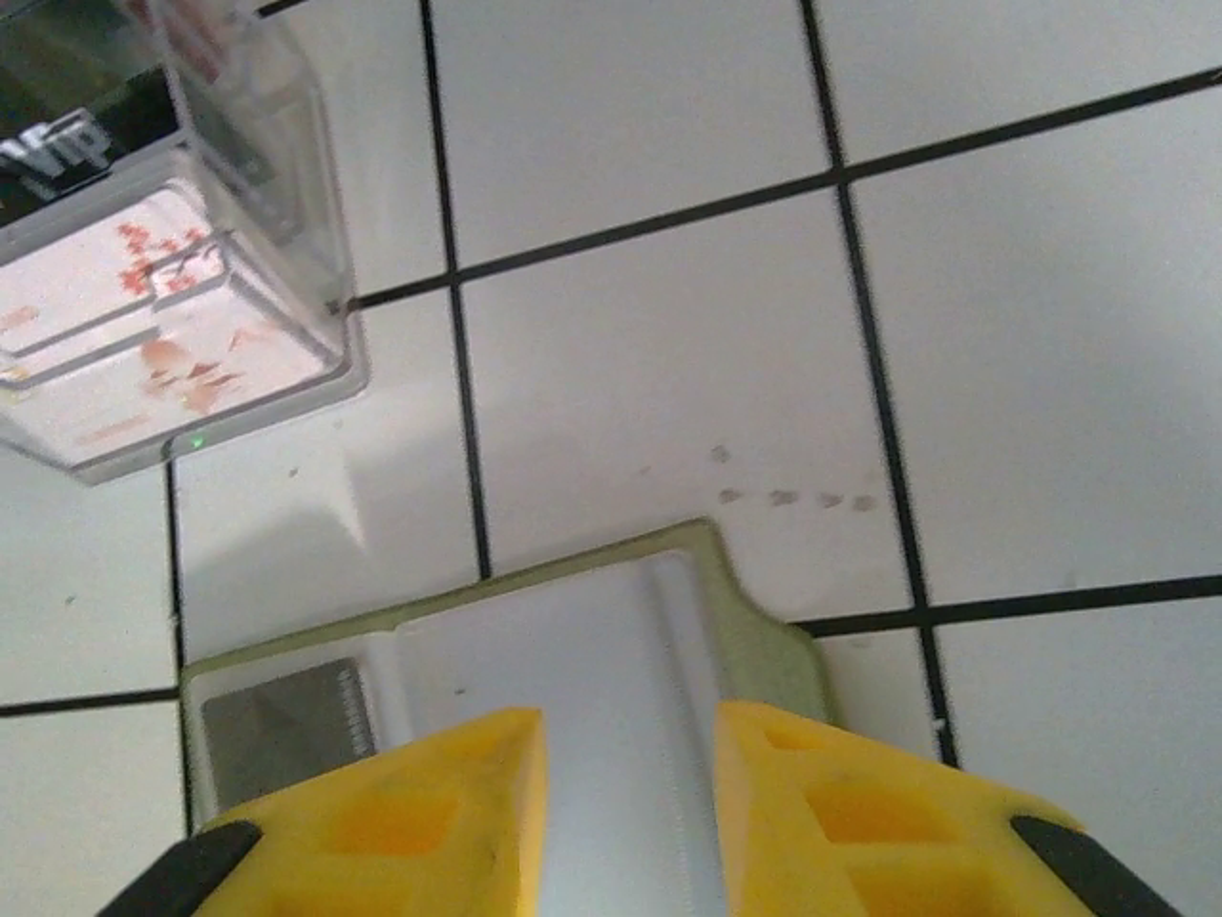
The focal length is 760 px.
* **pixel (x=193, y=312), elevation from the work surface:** 3 centimeters
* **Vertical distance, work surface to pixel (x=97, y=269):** 5 centimeters
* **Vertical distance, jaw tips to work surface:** 8 centimeters
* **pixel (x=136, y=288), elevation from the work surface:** 4 centimeters
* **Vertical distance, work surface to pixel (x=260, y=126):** 3 centimeters
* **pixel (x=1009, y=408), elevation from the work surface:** 0 centimeters
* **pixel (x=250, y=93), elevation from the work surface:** 3 centimeters
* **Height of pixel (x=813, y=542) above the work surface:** 0 centimeters
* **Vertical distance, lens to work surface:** 17 centimeters
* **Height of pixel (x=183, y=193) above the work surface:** 5 centimeters
